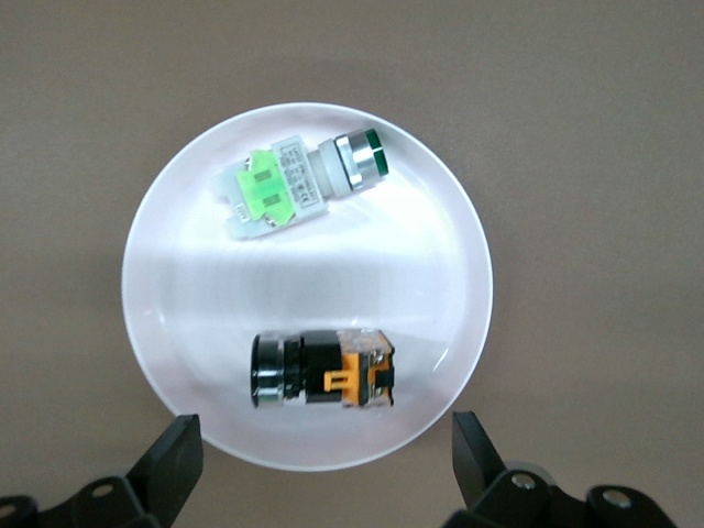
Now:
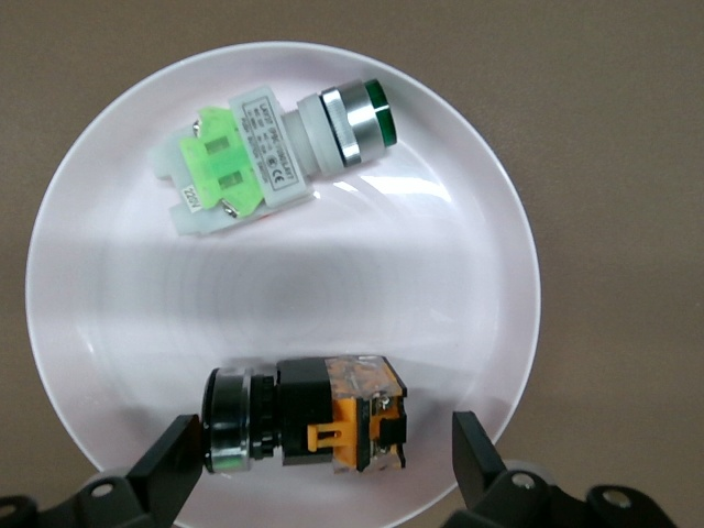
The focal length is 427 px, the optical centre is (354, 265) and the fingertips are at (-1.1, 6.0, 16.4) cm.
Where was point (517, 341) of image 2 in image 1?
[476, 318]
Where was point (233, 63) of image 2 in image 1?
[272, 116]
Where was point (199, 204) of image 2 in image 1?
[247, 216]
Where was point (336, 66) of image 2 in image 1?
[344, 118]
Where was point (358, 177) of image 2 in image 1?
[360, 197]
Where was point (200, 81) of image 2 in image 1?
[248, 129]
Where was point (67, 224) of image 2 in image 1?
[151, 231]
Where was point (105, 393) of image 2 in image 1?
[173, 357]
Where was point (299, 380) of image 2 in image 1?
[318, 343]
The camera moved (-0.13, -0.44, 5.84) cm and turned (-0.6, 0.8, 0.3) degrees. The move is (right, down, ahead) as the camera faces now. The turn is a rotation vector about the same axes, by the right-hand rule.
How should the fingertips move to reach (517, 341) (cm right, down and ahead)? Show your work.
Same point in image 1: (476, 318)
Lens distortion: small
Without the rotation = (476, 318) rotated by (0.6, -0.8, -0.3) degrees = (470, 313)
Shift in x = 470 - 517 = -47 px
Pixels from centre = 470 - 354 = 116 px
Depth = (focal length * move right - pixels from centre * move ahead) / shift = (427 * (-0.13) - 116 * 5.84) / (-47) = (-55.51 - 677.44) / (-47) = -732.95 / (-47) = 15.6 cm
Right of the camera = (x - centre x) * depth / focal length = (517 - 354) * 15.6 / 427 = 6.0 cm
Down from the camera = (y - centre y) * depth / focal length = (341 - 265) * 15.6 / 427 = 2.8 cm
From the fingertips = (right, down, depth) - fingertips = (6.0, 2.8, 15.6) - (-1.1, 6.0, 16.4) = (7.1, -3.2, -0.8) cm
Between the fingers? no
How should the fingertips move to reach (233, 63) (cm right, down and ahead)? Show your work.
Same point in image 1: (272, 116)
Lens distortion: small
Without the rotation = (272, 116) rotated by (0.6, -0.8, -0.3) degrees = (265, 111)
Shift in y = 111 - 63 = 48 px
Pixels from centre = 111 - 265 = -154 px
Depth = (focal length * move down - pixels from centre * move ahead) / shift = (427 * (-0.44) - (-154) * 5.84) / 48 = (-187.88 - (-899.36)) / 48 = 711.48 / 48 = 14.8 cm
Right of the camera = (x - centre x) * depth / focal length = (233 - 354) * 14.8 / 427 = -4.2 cm
Down from the camera = (y - centre y) * depth / focal length = (63 - 265) * 14.8 / 427 = -7.0 cm
From the fingertips = (right, down, depth) - fingertips = (-4.2, -7.0, 14.8) - (-1.1, 6.0, 16.4) = (-3.1, -13.0, -1.6) cm
Between the fingers? no
